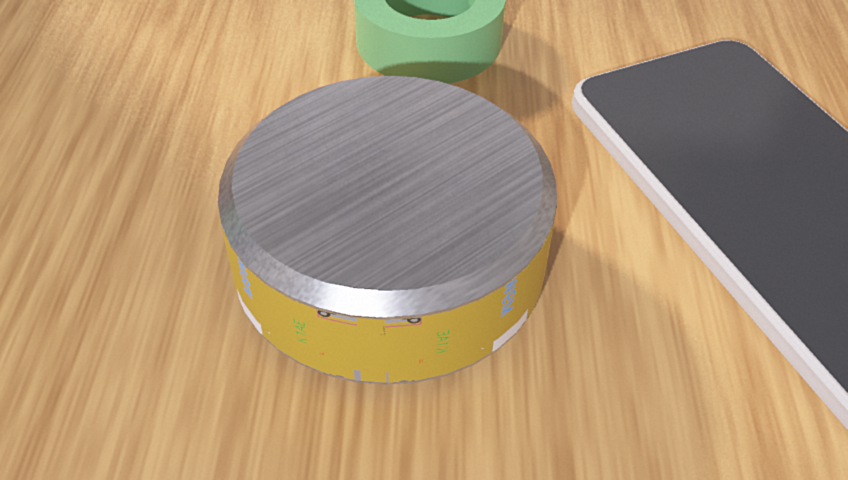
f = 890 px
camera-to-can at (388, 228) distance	8.2 in.
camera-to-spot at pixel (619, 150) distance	10.6 in.
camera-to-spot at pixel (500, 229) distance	8.2 in.
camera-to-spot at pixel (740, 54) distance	11.8 in.
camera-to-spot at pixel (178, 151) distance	10.9 in.
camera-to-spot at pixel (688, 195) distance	10.0 in.
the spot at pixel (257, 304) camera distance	8.4 in.
